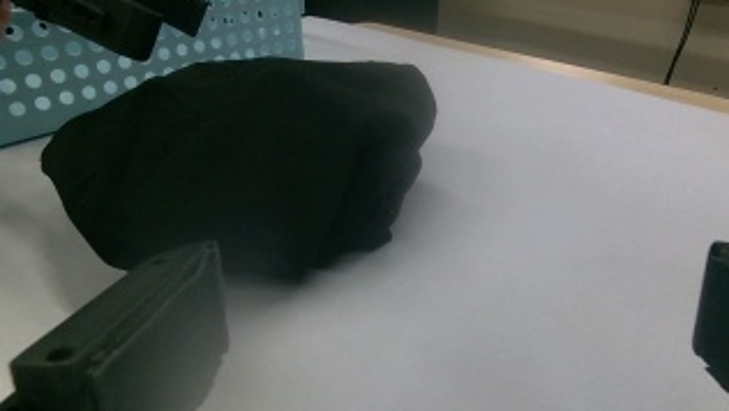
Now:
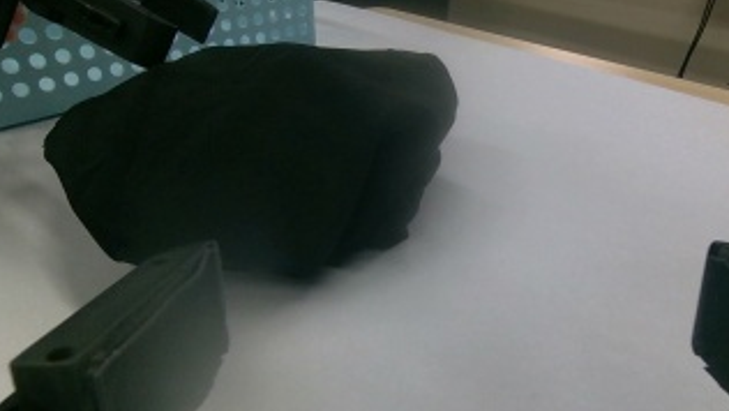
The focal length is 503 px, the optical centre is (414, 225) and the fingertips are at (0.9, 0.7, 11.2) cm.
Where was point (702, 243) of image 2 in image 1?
[694, 243]
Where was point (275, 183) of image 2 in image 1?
[261, 188]
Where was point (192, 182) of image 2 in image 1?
[182, 188]
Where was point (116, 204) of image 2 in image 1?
[110, 211]
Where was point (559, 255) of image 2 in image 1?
[540, 253]
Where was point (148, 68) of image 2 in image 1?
[139, 82]
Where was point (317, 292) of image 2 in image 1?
[304, 293]
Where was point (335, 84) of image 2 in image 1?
[318, 94]
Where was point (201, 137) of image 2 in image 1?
[190, 146]
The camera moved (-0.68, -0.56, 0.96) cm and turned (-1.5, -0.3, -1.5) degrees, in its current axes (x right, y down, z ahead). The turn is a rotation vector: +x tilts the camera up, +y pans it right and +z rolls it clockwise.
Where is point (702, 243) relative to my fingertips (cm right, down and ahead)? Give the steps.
Match in image 1: (694, 243)
Lens distortion: small
Corrected for the turn = (694, 243) rotated by (1.5, 0.3, 1.5) degrees = (697, 237)
Shift in y = 237 - 243 = -6 px, too small to triangulate
Estimated depth ~ 23.8 cm
Right of the camera = (x - centre x) * depth / focal length = (702 - 414) * 23.8 / 503 = 13.6 cm
Down from the camera = (y - centre y) * depth / focal length = (243 - 225) * 23.8 / 503 = 0.9 cm
Offset = (right, down, depth) - fingertips = (13.6, 0.9, 23.8) - (0.9, 0.7, 11.2) = (12.7, 0.2, 12.6) cm
Would the fingertips close on that exact spot? no
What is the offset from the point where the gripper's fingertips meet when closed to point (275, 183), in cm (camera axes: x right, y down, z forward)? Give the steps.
Match in image 1: (261, 188)
Lens distortion: small
Corrected for the turn = (261, 188) rotated by (1.5, 0.3, 1.5) degrees = (265, 171)
Shift in y = 171 - 183 = -12 px
Pixels from centre = 171 - 225 = -54 px
Depth = (focal length * move down - pixels from centre * move ahead) / shift = (503 * (-0.56) - (-54) * 0.96) / (-12) = (-281.68 - (-51.84)) / (-12) = -229.84 / (-12) = 19.2 cm
Right of the camera = (x - centre x) * depth / focal length = (275 - 414) * 19.2 / 503 = -5.3 cm
Down from the camera = (y - centre y) * depth / focal length = (183 - 225) * 19.2 / 503 = -1.6 cm
Offset = (right, down, depth) - fingertips = (-5.3, -1.6, 19.2) - (0.9, 0.7, 11.2) = (-6.2, -2.3, 8.0) cm
Would the fingertips close on that exact spot? no
